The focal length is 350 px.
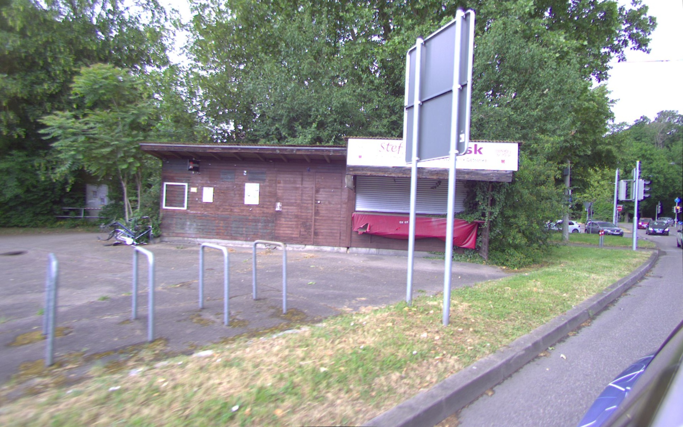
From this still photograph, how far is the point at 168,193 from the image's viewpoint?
10.7m

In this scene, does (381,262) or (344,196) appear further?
(344,196)

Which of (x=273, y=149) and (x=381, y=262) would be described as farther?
(x=273, y=149)

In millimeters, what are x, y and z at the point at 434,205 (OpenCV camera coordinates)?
(2675, -98, 9677)

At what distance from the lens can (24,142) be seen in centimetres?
1640

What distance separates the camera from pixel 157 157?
10.8 meters

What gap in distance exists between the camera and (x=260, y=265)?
25.4 feet

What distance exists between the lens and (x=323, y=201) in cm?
1010

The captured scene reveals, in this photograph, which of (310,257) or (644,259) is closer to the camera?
(310,257)

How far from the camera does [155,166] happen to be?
39.4 feet

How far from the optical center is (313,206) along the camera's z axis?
1014 cm

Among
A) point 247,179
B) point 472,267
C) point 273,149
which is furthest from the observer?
point 247,179

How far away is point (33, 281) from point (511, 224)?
1054 cm

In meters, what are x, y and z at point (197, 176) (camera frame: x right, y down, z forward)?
(-4.16, -0.96, 10.59)

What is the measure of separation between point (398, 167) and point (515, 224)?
344cm

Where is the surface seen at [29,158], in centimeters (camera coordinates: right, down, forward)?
(-1376, -221, 1582)

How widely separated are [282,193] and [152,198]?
4.34 m

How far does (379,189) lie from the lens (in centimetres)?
992

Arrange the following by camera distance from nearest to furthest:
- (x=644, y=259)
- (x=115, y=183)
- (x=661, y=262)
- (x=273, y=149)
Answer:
(x=273, y=149)
(x=644, y=259)
(x=661, y=262)
(x=115, y=183)

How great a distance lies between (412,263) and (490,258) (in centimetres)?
230

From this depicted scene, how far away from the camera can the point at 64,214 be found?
57.1ft

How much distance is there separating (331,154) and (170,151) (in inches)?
182

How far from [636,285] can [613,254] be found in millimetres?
6231
